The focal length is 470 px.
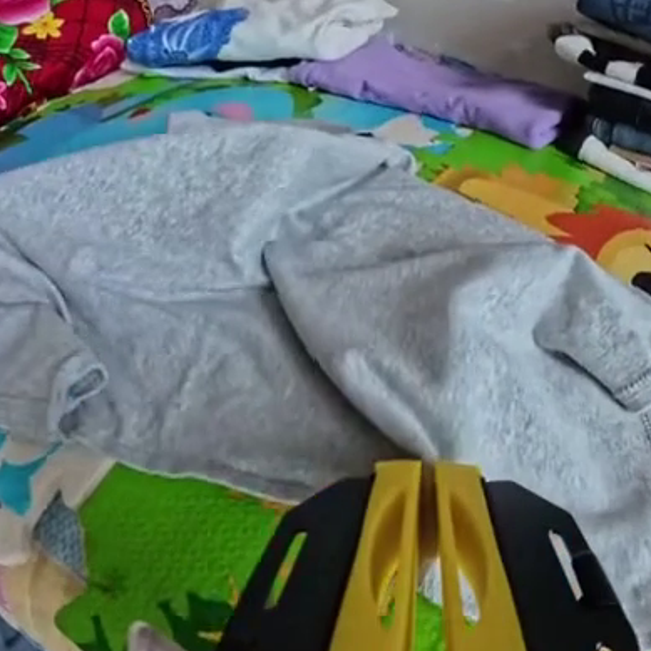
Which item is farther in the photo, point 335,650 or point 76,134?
point 76,134

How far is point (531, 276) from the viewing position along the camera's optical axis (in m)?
0.293

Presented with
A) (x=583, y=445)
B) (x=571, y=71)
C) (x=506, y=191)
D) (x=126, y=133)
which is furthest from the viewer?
(x=571, y=71)

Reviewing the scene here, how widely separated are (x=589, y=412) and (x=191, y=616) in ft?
0.851

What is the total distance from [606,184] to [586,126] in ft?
0.383

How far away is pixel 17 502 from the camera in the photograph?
0.844ft

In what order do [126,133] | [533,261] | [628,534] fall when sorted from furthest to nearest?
[126,133]
[533,261]
[628,534]

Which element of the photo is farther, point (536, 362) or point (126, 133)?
point (126, 133)

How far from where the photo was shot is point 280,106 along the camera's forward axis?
29.13 inches

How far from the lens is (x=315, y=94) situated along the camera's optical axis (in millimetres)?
784

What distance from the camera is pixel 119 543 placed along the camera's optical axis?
0.780 ft

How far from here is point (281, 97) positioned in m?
0.771

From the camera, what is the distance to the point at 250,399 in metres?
0.290

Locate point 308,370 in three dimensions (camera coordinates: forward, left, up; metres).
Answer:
(0.297, 0.011, -0.028)

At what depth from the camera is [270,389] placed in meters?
0.293

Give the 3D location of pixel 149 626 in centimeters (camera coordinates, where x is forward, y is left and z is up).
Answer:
(20.1, 9.8, -14.3)

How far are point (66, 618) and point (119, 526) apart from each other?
6.1cm

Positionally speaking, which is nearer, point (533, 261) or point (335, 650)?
point (335, 650)

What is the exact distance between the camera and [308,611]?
6.9 cm

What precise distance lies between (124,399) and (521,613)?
28.9cm

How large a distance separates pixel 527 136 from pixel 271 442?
1.903 feet

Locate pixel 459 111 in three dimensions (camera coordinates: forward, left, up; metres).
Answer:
(0.672, -0.181, 0.327)

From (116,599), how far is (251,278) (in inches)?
9.06
